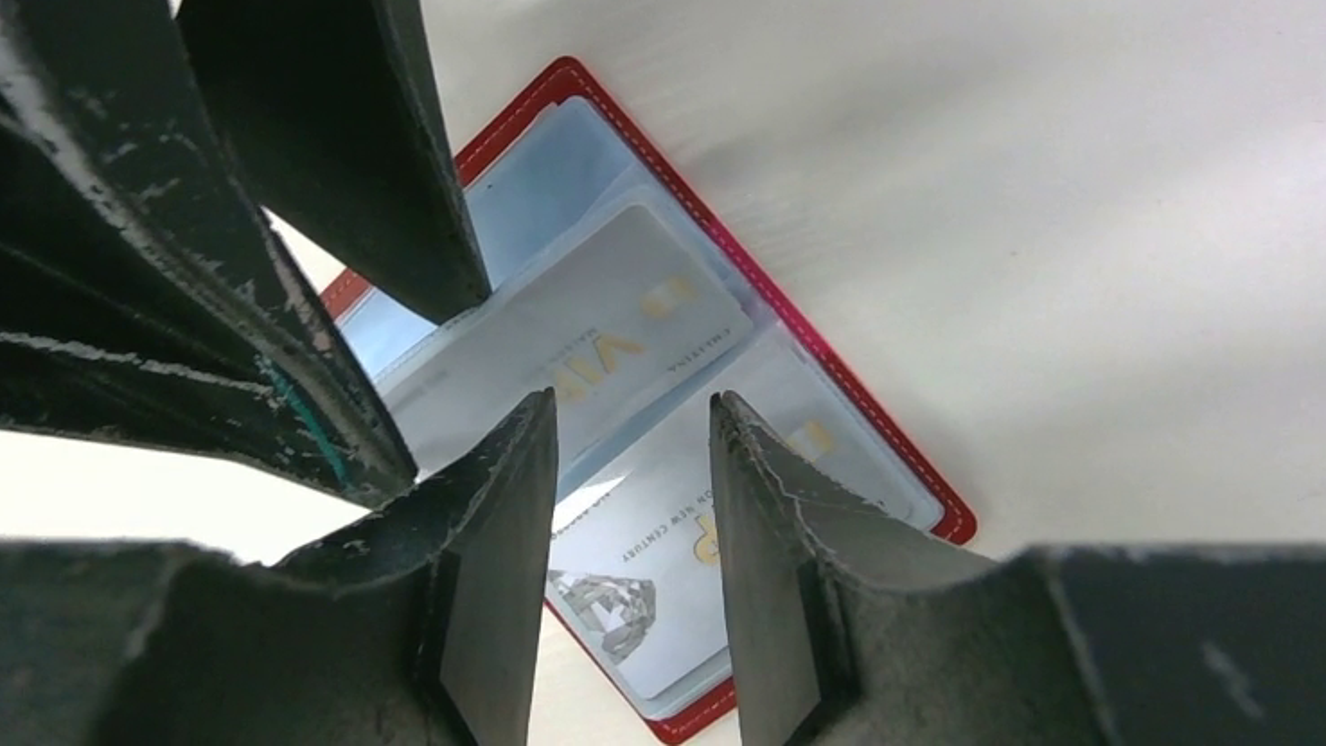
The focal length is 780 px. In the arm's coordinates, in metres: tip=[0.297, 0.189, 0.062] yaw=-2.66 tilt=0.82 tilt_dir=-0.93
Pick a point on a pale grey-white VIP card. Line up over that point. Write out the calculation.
Pale grey-white VIP card: pixel (624, 319)
Spot straight below the gripper: (664, 369)
Offset right in the image ≈ -0.011 m
Offset up in the image ≈ 0.012 m
Image right, in the arm's axes = (cos(yaw), sin(yaw)) = (cos(-2.66), sin(-2.66)) = (-0.886, -0.463)
Image up, in the arm's axes = (-sin(yaw), cos(yaw)) = (0.463, -0.886)
Move = offset right * image right + offset up * image up = -0.011 * (-0.886, -0.463) + 0.012 * (0.463, -0.886) = (0.015, -0.006) m
Target = tip + move = (0.297, 0.189) + (0.015, -0.006) = (0.312, 0.183) m
Distance to move = sqrt(0.015^2 + (-0.006)^2) = 0.016 m
Already lined up (within 0.02 m)? 0.016 < 0.02, so yes
